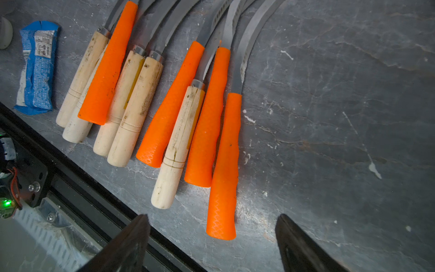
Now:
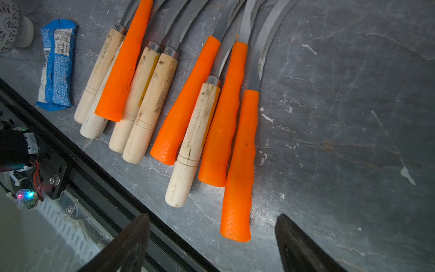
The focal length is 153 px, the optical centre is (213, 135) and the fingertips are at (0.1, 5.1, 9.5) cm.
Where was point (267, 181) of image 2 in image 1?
[251, 180]
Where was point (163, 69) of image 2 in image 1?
[148, 73]
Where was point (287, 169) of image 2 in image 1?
[269, 167]
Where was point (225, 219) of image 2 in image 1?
[210, 218]
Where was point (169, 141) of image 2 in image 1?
[155, 143]
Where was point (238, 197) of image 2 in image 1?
[224, 197]
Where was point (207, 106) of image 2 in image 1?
[191, 108]
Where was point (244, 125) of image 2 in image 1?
[228, 126]
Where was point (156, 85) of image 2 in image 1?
[141, 88]
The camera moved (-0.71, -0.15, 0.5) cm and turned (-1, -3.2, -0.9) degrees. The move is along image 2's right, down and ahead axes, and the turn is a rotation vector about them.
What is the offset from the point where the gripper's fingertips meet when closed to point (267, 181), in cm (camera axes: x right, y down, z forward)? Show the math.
Same point in image 1: (251, 180)
Lens distortion: small
With the camera's turn undone = (251, 180) rotated by (1, 3.2, 0.9) degrees = (259, 178)
Parallax in x = 259 - 267 = -8 px, too small to triangulate
Depth ~ 16.6 cm
Right of the camera ~ 5.8 cm
Down from the camera ~ 4.6 cm
Offset = (right, down, depth) - fingertips = (5.8, 4.6, 16.6) - (0.1, 5.1, 9.5) = (5.7, -0.5, 7.1) cm
Is that point where the fingertips would close? no
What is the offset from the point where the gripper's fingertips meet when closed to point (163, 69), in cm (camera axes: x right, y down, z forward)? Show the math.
Same point in image 1: (148, 73)
Lens distortion: small
With the camera's turn undone = (148, 73) rotated by (1, 3.2, 0.9) degrees = (158, 70)
Parallax in x = 158 - 163 = -5 px, too small to triangulate
Depth ~ 17.5 cm
Right of the camera ~ -5.7 cm
Down from the camera ~ -7.1 cm
Offset = (right, down, depth) - fingertips = (-5.7, -7.1, 17.5) - (0.1, 5.1, 9.5) = (-5.8, -12.2, 8.0) cm
Is that point where the fingertips would close? no
